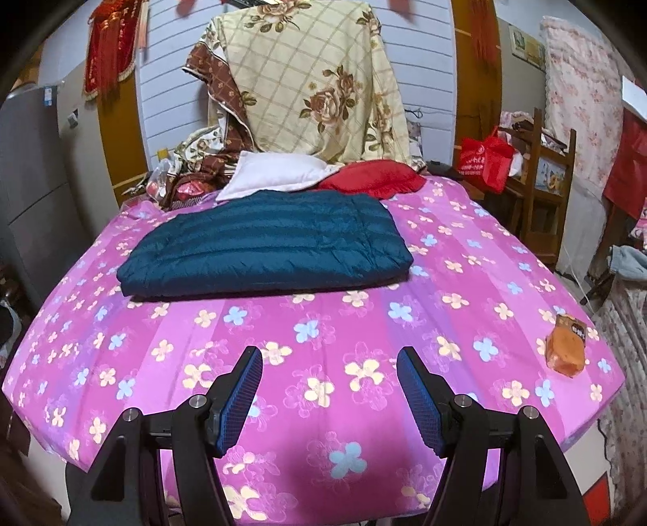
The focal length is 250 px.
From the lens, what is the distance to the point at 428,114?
1030 millimetres

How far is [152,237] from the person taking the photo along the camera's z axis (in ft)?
1.444

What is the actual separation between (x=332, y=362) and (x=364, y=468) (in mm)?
137

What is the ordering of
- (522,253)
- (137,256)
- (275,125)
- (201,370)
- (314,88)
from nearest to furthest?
(201,370)
(137,256)
(522,253)
(314,88)
(275,125)

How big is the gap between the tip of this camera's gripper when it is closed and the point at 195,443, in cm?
8.5

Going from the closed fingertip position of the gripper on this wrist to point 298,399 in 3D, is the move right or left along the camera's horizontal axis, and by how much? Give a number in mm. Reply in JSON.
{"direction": "left", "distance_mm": 32}

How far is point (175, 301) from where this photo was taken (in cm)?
39.7

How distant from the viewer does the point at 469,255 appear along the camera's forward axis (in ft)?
1.551

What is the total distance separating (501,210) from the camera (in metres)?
1.027

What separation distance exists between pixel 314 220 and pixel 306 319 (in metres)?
0.184

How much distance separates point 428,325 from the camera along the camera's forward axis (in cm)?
33.4

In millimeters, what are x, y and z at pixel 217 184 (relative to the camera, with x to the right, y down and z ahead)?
(-473, -447, 949)

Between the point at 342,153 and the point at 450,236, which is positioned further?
the point at 342,153

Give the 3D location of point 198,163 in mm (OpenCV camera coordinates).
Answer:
(-563, -546, 903)

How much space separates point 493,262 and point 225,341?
537 mm

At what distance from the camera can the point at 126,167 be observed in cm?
99.2

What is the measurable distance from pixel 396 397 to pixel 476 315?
0.637 feet

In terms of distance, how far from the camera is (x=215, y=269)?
14.35 inches

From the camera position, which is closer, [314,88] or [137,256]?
[137,256]

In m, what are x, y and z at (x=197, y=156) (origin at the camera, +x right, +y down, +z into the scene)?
(-0.579, -0.588, 0.905)

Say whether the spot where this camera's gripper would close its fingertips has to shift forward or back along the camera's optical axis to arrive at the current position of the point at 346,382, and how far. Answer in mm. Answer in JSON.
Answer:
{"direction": "forward", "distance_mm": 145}

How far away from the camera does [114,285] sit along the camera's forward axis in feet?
1.461

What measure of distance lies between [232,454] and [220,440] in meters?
0.202

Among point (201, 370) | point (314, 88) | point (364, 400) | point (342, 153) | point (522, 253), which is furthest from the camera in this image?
point (342, 153)

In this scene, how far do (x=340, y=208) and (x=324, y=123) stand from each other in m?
0.715

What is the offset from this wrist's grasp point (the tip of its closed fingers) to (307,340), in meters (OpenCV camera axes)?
(-0.025, 0.035, 0.197)
